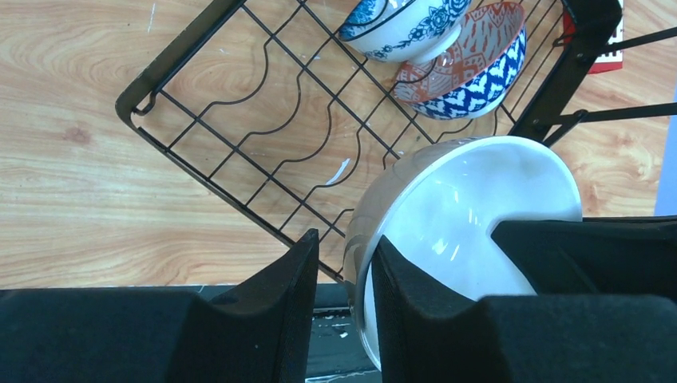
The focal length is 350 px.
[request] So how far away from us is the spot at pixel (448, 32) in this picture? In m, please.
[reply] 0.250 m
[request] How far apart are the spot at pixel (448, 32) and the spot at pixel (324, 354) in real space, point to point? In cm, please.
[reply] 31.3 cm
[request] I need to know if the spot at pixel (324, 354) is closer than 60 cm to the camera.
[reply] Yes
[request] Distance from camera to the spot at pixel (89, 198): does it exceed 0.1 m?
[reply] Yes
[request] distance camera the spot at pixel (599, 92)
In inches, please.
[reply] 18.4 in
